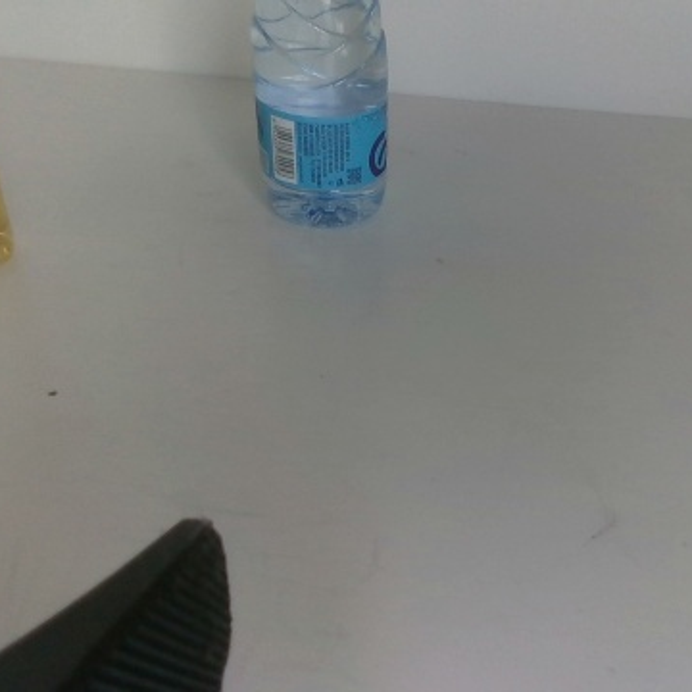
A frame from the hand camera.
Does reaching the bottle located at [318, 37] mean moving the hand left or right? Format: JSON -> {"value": "left"}
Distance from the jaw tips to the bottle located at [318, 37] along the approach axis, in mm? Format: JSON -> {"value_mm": 327}
